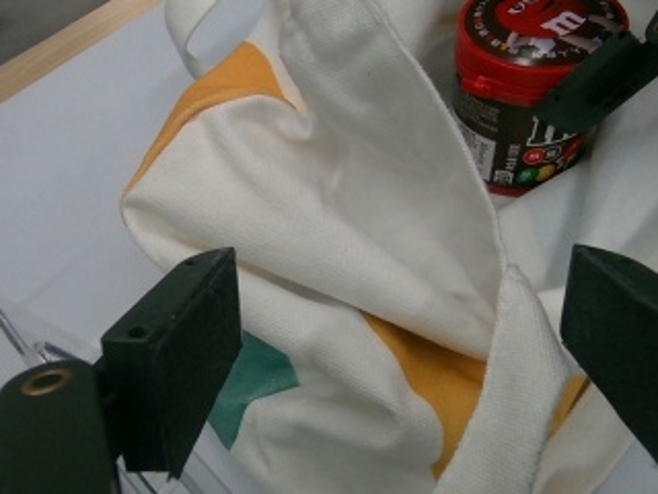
> Guess how far pixel column 181, row 394 is from the lens. Give it in cm. Return JSON.
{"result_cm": 7.2}
> Looking at this photo, what's the depth of pixel column 624, row 231? Give it in cm. Return JSON.
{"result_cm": 17.0}
> What depth does the camera see pixel column 295, row 264 at? Give it in cm. Return JSON.
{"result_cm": 14.0}
> Pixel column 646, row 38: less than 6.6 cm from camera? Return JSON.
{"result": false}
> Which one is deeper in the image, pixel column 527, row 46 or pixel column 307, row 309? Return JSON.
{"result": "pixel column 527, row 46"}
